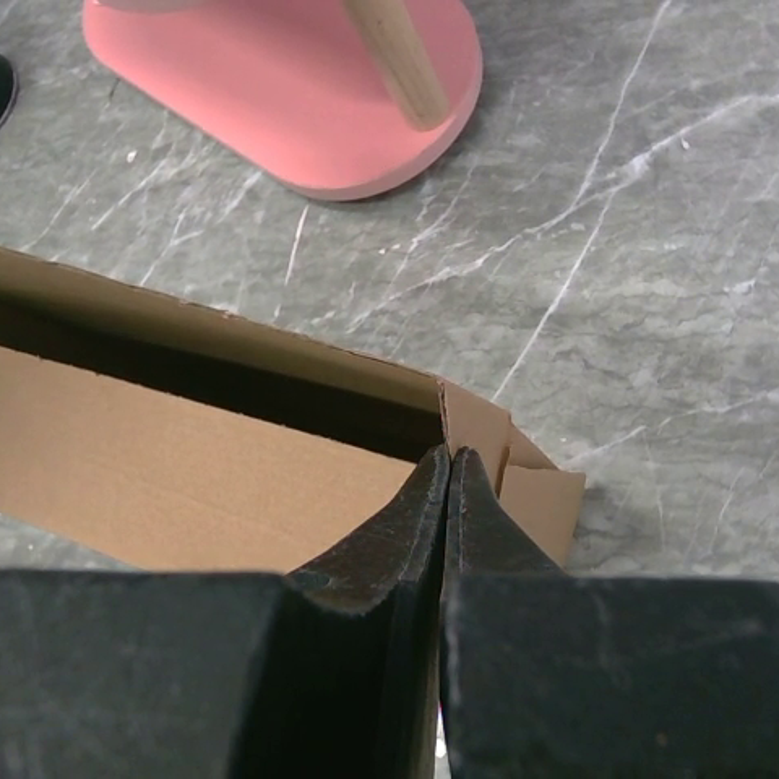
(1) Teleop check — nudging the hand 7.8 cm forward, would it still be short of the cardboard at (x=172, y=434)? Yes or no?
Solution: no
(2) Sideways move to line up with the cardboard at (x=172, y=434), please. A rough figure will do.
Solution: That's 0.10 m left.
